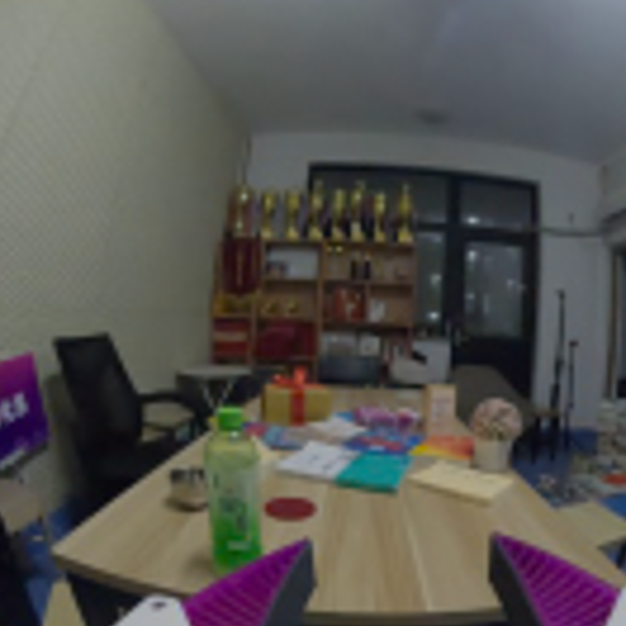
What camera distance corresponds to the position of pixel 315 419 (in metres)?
1.20

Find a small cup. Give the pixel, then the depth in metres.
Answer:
(187, 481), 0.636 metres

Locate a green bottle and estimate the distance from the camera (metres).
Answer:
[234, 490], 0.424 metres

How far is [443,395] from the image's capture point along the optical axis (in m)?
1.13

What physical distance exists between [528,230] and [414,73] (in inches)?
75.29

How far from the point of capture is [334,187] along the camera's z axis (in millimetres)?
3901

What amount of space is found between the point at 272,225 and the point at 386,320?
1349 millimetres

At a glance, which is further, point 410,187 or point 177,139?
point 410,187

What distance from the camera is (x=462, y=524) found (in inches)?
22.51

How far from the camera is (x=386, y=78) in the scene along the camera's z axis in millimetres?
2794

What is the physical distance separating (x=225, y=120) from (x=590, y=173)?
3633mm

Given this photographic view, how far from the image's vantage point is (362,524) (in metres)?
0.59

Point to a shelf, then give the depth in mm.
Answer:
(324, 272), 3641 mm

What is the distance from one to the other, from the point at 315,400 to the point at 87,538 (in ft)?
2.68

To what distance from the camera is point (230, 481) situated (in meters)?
0.42

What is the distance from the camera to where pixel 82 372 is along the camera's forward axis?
60.91 inches

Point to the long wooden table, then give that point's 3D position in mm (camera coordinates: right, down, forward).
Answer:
[367, 547], at (66, 328, 514)

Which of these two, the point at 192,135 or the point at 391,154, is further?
the point at 391,154

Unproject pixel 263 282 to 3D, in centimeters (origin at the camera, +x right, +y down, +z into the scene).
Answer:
(-45.0, -28.2, 368.5)

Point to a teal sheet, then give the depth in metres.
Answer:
(372,467), 0.811 metres

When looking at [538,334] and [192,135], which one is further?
[538,334]

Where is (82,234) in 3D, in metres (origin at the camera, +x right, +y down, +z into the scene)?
(-1.213, -0.448, 1.872)
